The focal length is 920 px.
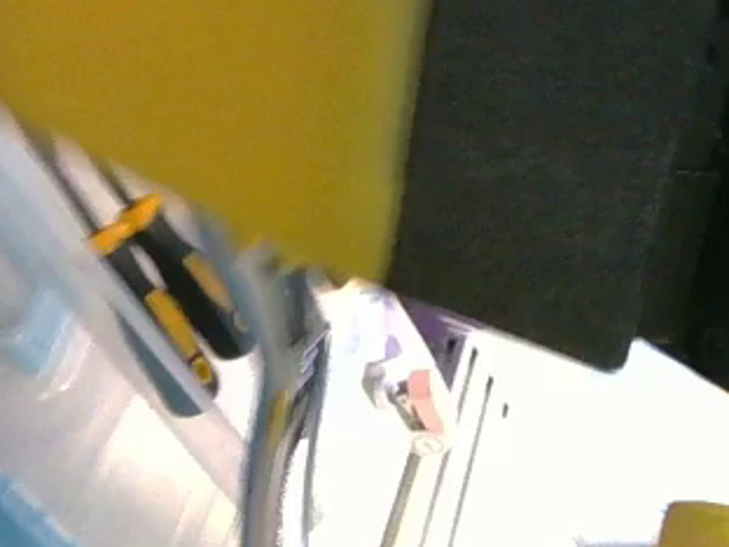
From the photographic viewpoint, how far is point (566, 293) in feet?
0.275

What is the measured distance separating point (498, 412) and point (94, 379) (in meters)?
0.446

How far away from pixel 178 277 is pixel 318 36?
21.5 centimetres

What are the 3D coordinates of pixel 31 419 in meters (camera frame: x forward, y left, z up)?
(0.362, 0.133, -0.058)

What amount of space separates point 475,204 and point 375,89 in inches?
0.55

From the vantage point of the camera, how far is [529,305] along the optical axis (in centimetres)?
8.2

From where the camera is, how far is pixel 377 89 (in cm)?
6.7

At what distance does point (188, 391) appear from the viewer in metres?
0.267

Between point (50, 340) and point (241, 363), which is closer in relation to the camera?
point (241, 363)

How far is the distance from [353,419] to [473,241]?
0.503 m

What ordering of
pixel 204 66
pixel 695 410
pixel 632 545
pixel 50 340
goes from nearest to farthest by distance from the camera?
pixel 204 66, pixel 50 340, pixel 695 410, pixel 632 545

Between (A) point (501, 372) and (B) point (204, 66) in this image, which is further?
(A) point (501, 372)

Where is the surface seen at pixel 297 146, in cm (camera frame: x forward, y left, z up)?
(7.0, 0.5, 1.0)

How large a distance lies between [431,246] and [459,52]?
1.6 cm

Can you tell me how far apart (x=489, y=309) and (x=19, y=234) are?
338mm

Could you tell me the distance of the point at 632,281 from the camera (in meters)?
0.087

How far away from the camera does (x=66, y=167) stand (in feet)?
0.836

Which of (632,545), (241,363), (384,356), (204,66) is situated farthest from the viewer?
(632,545)

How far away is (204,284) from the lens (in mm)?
283

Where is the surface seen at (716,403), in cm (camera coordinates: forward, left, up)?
(73.4, -27.1, -9.9)

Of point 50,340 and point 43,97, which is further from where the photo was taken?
point 50,340

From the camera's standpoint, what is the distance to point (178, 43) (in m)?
0.070

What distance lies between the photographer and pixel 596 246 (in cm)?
8.3
